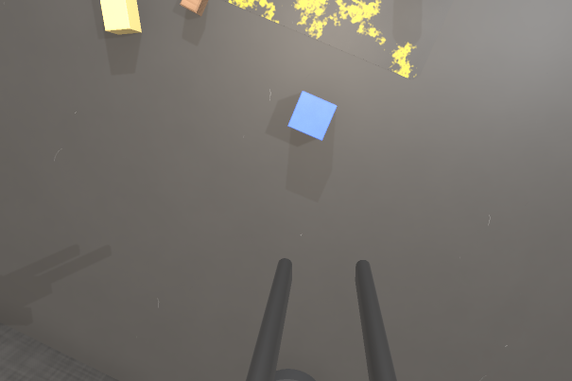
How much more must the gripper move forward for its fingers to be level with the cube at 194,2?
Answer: Around 10.9 inches forward.
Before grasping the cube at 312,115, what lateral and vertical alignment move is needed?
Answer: 0.6 inches left and 1.4 inches up.
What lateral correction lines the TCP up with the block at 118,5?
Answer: 8.5 inches left, approximately.
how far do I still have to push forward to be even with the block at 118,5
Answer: About 10.7 inches.
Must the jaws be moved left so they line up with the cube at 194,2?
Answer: yes
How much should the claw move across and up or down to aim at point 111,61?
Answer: Approximately 9.6 inches left and 3.7 inches up.
